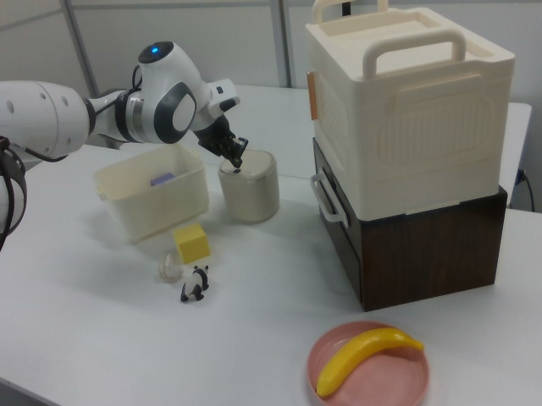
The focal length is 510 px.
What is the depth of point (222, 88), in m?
1.024
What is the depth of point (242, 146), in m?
1.093
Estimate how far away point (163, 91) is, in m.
0.897
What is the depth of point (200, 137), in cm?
106.3
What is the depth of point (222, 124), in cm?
105.6
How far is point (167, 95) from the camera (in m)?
0.899
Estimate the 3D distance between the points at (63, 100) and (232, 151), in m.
0.496
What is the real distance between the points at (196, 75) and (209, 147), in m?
0.226
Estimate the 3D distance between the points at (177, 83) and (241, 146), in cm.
22.5
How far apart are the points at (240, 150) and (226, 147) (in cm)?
3.3
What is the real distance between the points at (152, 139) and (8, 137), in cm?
30.2
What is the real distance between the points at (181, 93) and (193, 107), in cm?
3.8
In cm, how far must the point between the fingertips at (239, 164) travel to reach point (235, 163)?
2.4
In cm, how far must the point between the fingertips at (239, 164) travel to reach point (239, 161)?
2.4
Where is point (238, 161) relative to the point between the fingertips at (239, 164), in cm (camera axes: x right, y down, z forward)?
0.0, -0.4, -2.7
